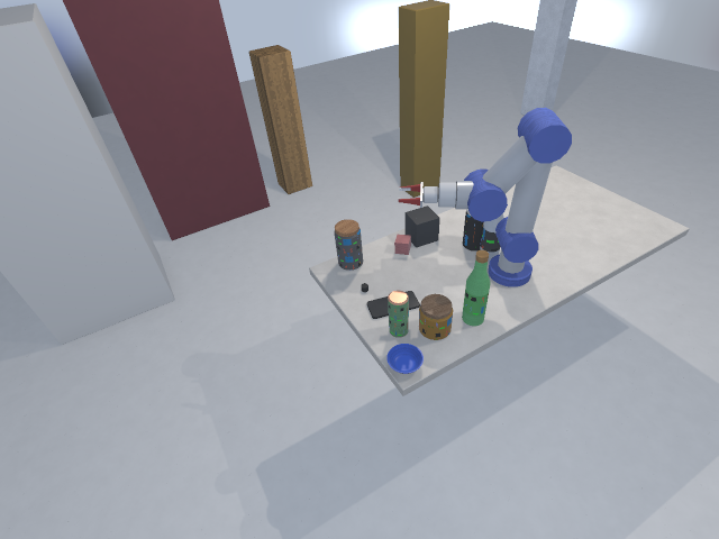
(1) Range to the jar located at [348, 244]? [feet]
Solution: ~4.3 ft
(2) Say which is nearer to the lens: the spot at [227, 128] or the spot at [438, 317].
Solution: the spot at [438, 317]
(3) Which is nearer to us in this shot, the spot at [87, 339] or the can located at [398, 313]?
Solution: the can located at [398, 313]
(4) between the bowl located at [404, 358] and the spot at [595, 370] which is further from camera
Solution: the spot at [595, 370]
